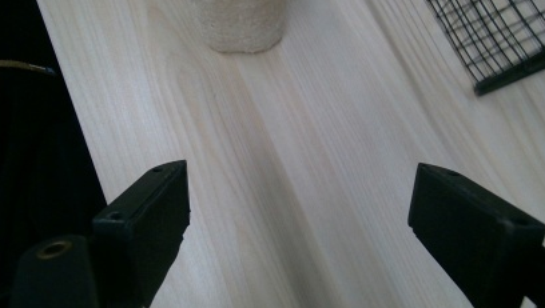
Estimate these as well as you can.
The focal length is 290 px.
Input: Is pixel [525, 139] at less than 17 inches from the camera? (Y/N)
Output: Y
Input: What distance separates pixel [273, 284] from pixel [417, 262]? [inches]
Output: about 3.4 inches
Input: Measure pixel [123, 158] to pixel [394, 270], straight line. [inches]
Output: about 6.9 inches
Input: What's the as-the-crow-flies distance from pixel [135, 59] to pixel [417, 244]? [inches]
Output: about 8.3 inches
